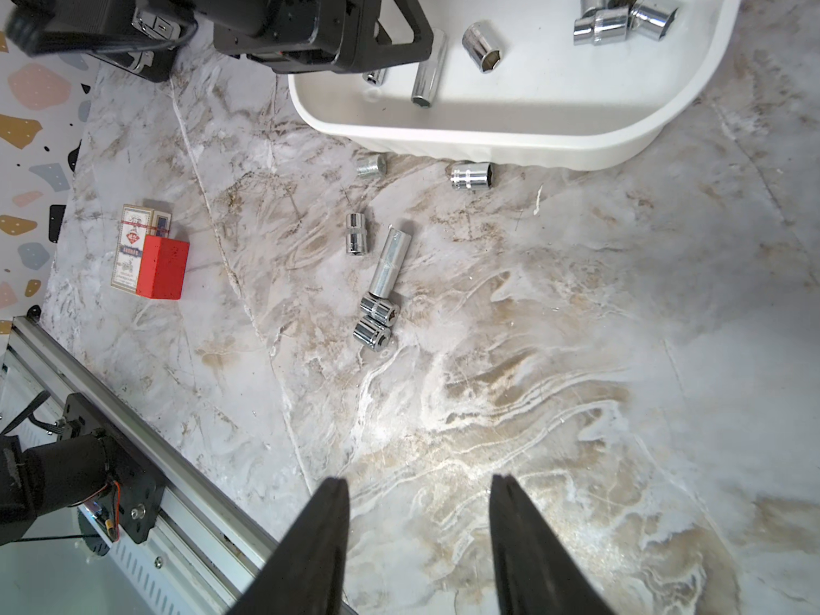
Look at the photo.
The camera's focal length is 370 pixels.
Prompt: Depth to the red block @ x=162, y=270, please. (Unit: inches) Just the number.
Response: 14.7

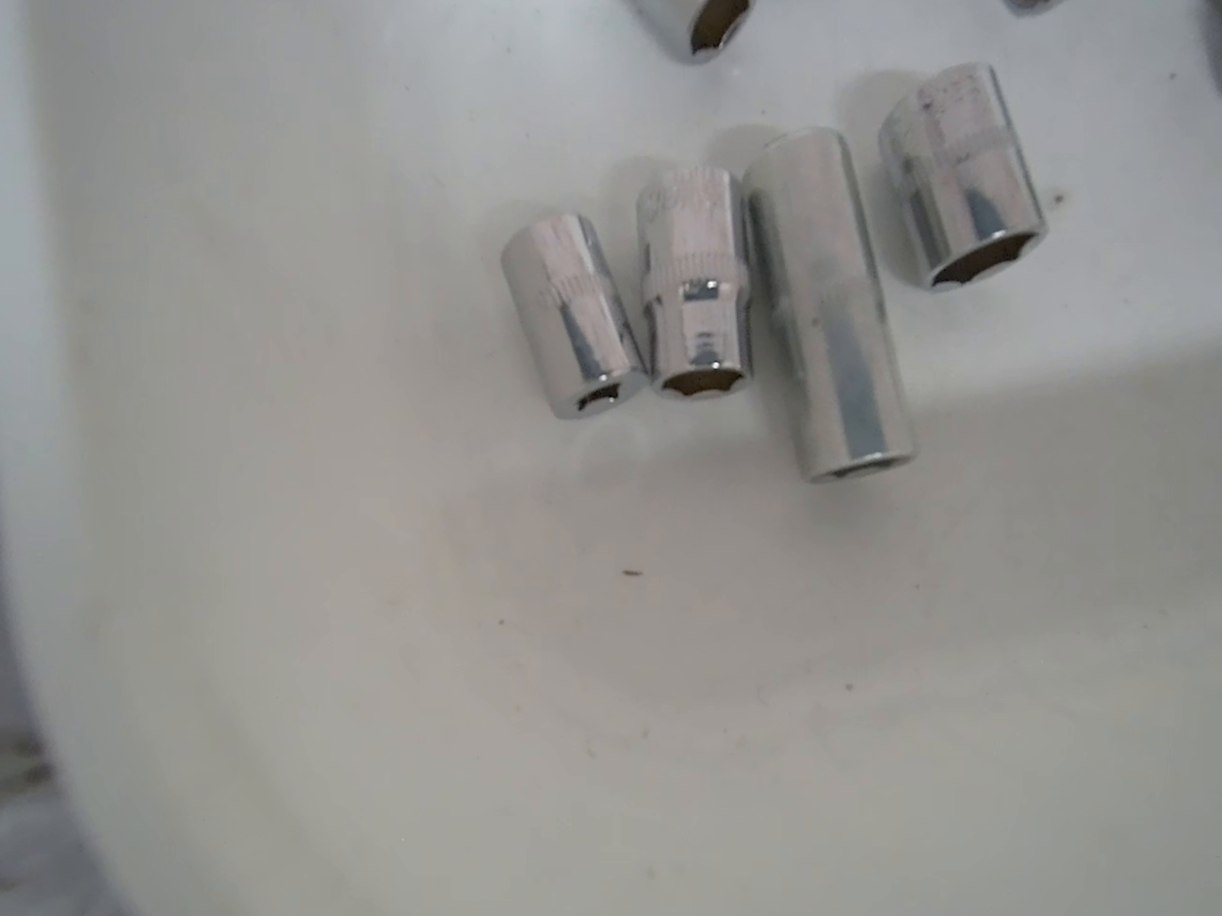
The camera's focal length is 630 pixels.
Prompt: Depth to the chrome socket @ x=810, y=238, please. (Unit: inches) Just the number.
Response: 3.7

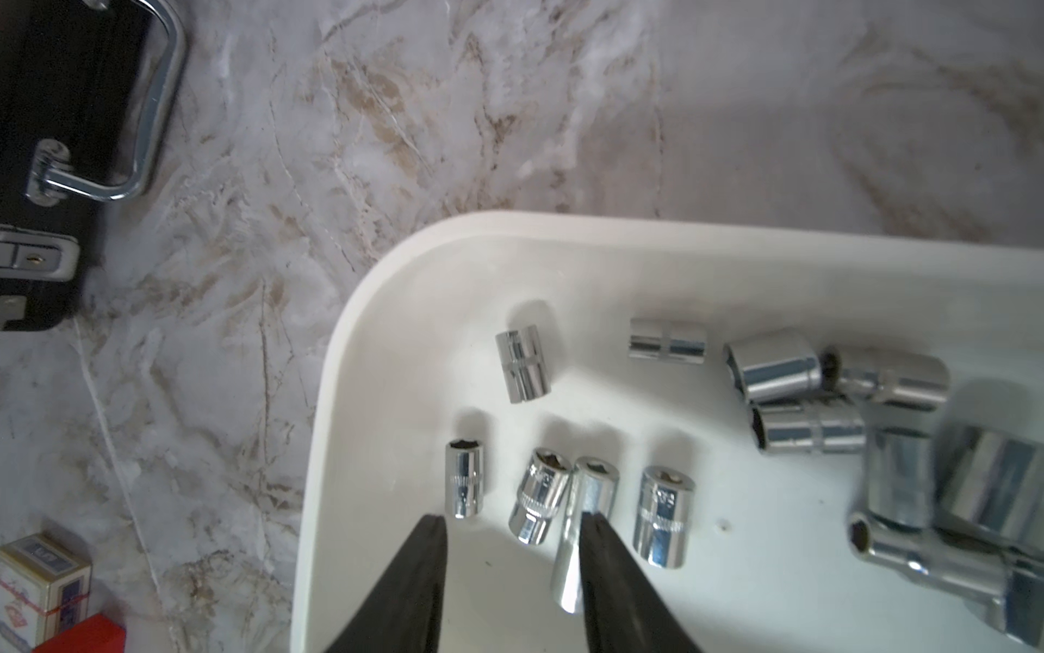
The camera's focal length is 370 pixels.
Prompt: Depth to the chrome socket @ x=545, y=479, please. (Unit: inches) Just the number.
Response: 5.5

